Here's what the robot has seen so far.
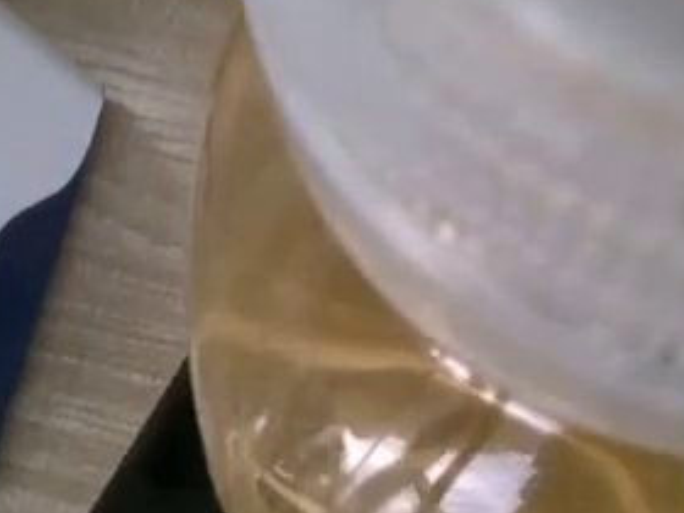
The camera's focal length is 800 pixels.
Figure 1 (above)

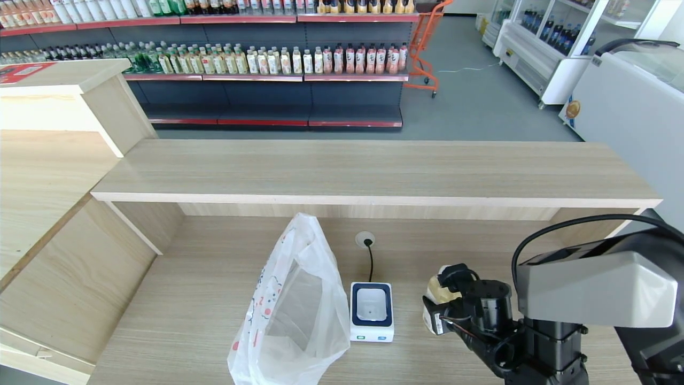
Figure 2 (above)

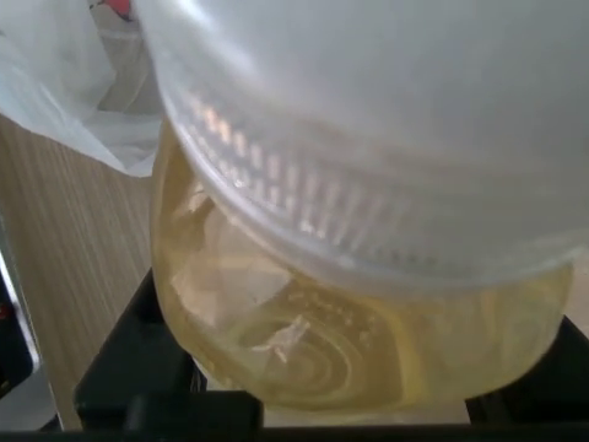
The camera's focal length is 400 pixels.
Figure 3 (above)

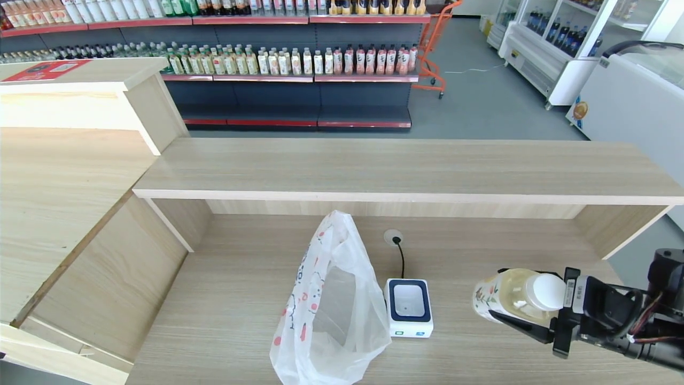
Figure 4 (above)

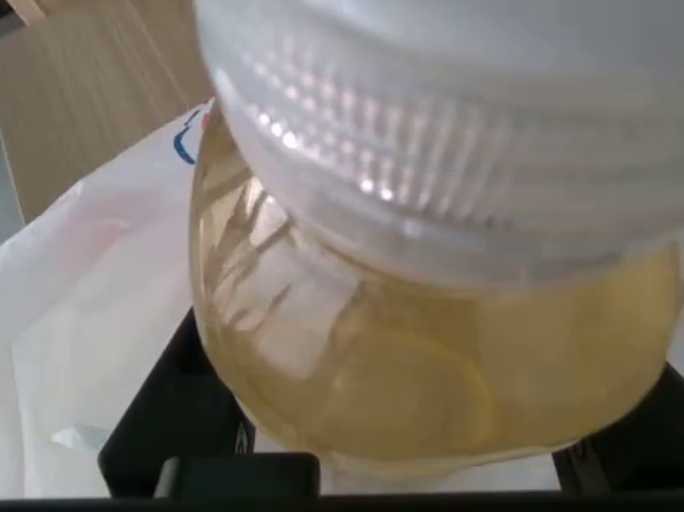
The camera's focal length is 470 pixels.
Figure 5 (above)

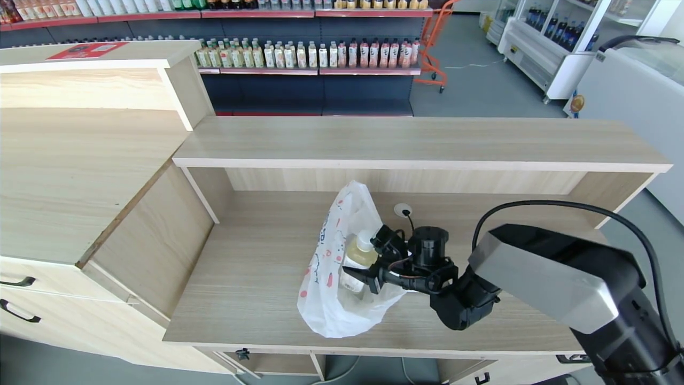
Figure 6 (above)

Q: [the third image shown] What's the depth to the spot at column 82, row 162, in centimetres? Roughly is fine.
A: About 33 cm.
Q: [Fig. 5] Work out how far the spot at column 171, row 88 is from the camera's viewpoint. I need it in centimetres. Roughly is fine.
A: About 31 cm.
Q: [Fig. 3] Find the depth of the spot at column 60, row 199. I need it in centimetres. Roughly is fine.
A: About 31 cm.
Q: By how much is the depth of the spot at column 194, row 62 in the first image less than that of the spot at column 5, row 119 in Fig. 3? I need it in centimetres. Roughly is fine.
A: 13 cm.
